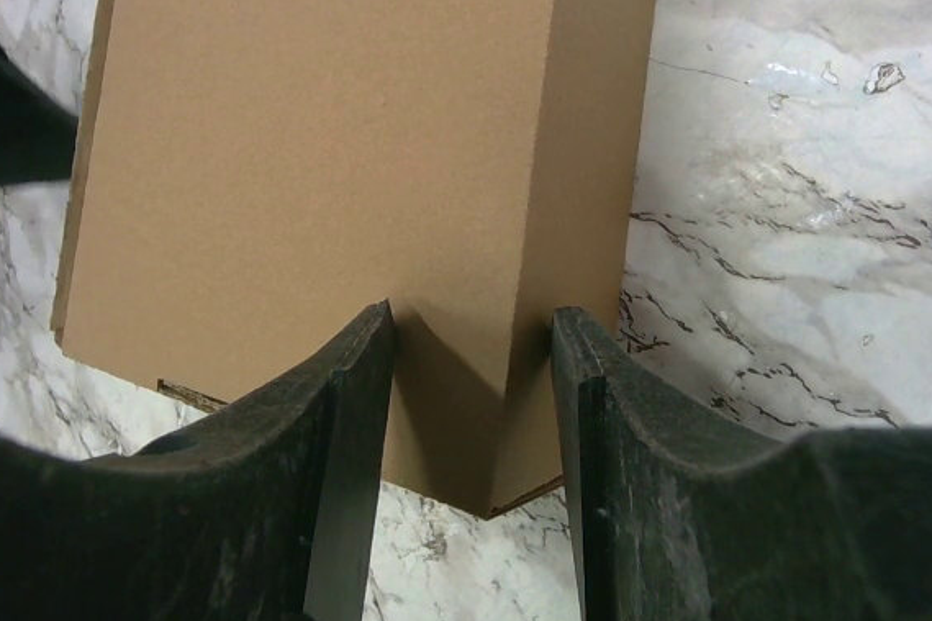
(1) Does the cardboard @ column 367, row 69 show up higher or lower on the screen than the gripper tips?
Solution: higher
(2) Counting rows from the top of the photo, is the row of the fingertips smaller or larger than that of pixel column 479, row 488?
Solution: smaller
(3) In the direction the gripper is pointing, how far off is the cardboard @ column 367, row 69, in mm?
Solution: 55 millimeters
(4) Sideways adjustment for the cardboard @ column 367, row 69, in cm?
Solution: left by 2.7 centimeters
